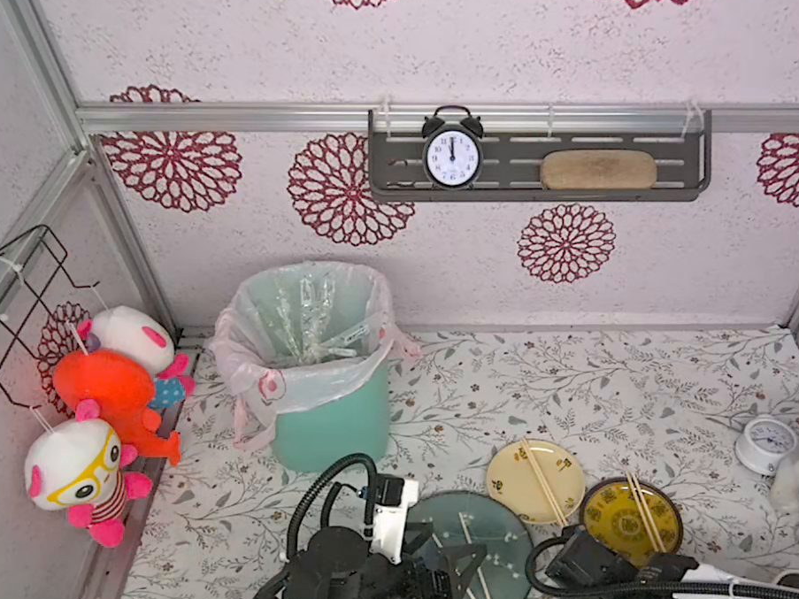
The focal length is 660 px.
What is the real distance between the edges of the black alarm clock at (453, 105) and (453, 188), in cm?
11.9
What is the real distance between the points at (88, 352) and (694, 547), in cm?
89.7
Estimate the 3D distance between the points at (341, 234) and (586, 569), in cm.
71.3
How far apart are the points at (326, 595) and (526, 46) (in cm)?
74.1
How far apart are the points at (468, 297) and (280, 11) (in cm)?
55.9
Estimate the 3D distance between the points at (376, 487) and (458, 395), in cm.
46.9
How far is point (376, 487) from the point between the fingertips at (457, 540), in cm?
14.8
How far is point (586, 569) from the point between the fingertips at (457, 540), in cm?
17.0
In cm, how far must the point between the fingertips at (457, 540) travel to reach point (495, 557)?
17.5
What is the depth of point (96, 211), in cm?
103.1
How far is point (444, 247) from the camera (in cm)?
114.8
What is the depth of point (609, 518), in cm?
98.7
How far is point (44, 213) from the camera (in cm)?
86.5
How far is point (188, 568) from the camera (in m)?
0.936
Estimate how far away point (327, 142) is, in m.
0.996
